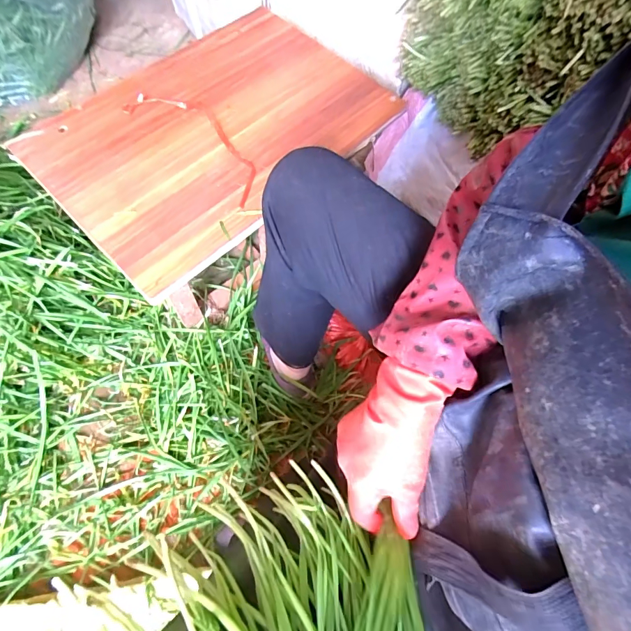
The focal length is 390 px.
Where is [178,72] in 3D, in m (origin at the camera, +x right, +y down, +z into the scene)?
(-0.239, -0.421, 0.673)

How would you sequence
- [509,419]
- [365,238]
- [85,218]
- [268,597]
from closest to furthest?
[509,419] < [268,597] < [365,238] < [85,218]

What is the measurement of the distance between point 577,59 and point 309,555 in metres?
0.641

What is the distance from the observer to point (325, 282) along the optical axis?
0.455m

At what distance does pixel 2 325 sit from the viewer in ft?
2.036

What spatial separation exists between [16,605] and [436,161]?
1.003 metres

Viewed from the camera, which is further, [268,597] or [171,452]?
[171,452]

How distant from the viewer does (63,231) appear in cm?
72.4

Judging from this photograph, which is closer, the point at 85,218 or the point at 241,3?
the point at 85,218

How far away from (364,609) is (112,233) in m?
0.531

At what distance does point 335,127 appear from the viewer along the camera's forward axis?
660 millimetres

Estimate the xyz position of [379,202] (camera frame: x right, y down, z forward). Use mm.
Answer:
(68, -121, 417)

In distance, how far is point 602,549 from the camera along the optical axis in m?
0.170

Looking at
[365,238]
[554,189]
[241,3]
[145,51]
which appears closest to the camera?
[554,189]

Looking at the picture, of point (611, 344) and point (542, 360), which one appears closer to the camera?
point (611, 344)

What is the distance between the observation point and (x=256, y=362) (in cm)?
73.5

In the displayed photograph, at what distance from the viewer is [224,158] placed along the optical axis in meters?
0.611

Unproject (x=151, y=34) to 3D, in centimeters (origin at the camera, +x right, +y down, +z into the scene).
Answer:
(-46.1, -78.9, 108.7)

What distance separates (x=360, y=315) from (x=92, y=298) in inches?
21.48

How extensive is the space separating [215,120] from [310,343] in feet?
1.294

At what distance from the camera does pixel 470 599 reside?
0.284m

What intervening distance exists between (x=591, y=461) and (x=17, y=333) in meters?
0.770

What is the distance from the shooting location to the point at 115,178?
586 millimetres
